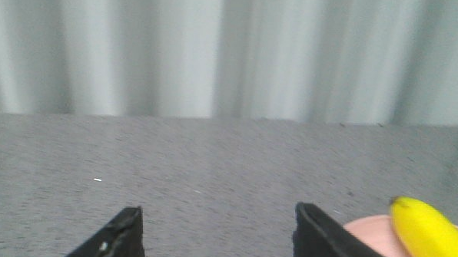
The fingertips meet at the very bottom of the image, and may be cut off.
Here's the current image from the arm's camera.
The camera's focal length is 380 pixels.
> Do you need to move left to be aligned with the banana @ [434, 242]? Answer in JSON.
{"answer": false}
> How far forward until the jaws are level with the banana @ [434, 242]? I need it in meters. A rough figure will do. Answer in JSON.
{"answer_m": 0.16}
